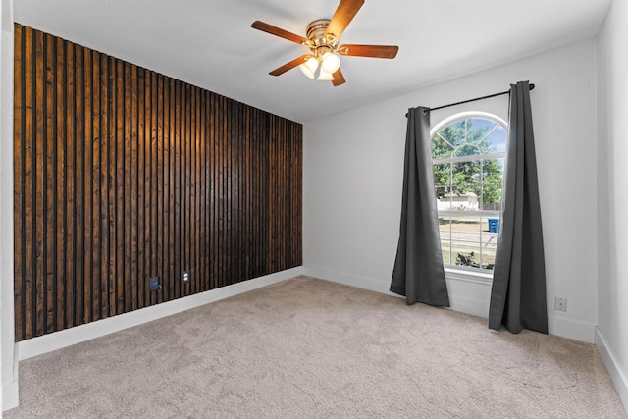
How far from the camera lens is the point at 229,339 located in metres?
2.61

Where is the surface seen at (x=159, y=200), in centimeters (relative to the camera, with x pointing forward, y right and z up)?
(308, -153, 9)

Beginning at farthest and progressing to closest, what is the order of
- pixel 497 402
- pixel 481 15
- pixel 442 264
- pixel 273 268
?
pixel 273 268 → pixel 442 264 → pixel 481 15 → pixel 497 402

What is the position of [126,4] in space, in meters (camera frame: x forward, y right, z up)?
(2.11, -1.27, 1.39)

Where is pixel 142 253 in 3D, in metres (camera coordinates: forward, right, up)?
(2.96, -1.63, -0.42)

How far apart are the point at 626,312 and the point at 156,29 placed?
3.71m

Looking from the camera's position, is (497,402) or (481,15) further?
(481,15)

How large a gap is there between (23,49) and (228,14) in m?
1.56

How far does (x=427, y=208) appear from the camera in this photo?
3.30m

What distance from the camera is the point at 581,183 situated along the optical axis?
2.56 meters

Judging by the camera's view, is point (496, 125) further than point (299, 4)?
Yes

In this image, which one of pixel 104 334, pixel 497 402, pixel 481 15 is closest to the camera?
pixel 497 402

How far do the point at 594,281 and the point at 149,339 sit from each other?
12.0 ft

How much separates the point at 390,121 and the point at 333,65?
1.60 meters

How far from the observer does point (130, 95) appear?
2.88 metres

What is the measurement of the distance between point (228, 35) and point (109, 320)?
8.51ft

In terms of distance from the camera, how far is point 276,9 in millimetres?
2168

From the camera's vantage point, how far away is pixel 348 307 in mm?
3318

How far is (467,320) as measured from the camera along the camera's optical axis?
2971 millimetres

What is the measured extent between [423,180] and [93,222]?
10.3 ft

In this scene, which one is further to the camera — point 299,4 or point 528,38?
point 528,38

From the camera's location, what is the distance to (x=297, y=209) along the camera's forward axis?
185 inches

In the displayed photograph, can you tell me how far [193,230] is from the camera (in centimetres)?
336
